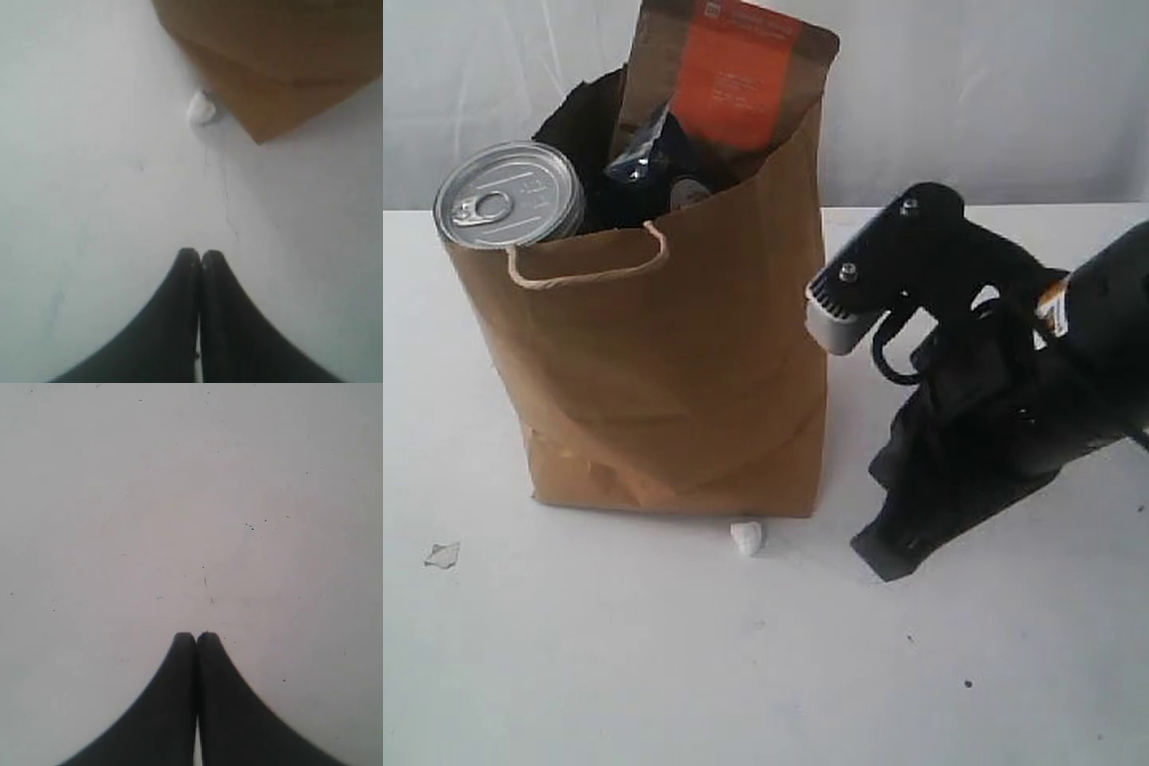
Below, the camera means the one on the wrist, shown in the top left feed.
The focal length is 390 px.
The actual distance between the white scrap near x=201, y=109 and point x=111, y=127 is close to 7 centimetres.
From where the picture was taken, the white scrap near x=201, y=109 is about 29 centimetres away.
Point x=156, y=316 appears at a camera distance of 8 centimetres.
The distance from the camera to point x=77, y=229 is 28 centimetres.
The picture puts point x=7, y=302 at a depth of 28 centimetres.
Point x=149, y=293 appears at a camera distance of 28 centimetres.
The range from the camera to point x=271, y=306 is 28 centimetres.
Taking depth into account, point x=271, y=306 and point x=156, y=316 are 22 centimetres apart.
